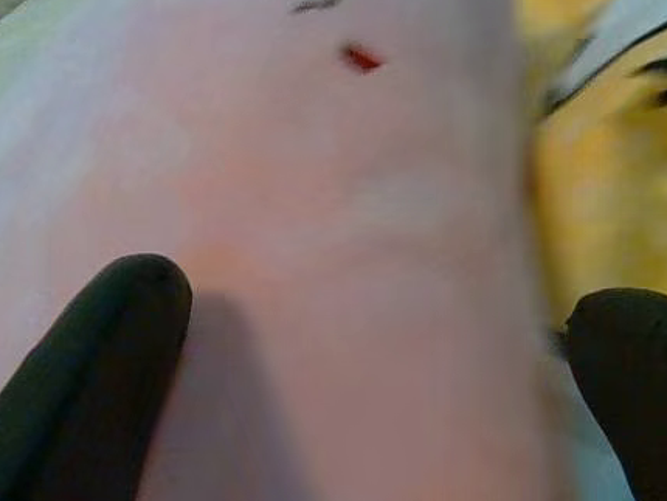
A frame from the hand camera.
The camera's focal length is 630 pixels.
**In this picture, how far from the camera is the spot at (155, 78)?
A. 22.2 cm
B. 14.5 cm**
B

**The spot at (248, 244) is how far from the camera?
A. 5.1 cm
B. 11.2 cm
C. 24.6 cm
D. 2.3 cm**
B

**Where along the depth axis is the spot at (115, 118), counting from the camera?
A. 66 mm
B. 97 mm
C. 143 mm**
C

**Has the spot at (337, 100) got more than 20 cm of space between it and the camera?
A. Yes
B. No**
B

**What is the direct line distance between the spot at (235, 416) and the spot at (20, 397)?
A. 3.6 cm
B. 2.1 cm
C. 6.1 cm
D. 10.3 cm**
A

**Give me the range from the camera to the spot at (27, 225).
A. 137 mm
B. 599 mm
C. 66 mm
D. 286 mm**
A

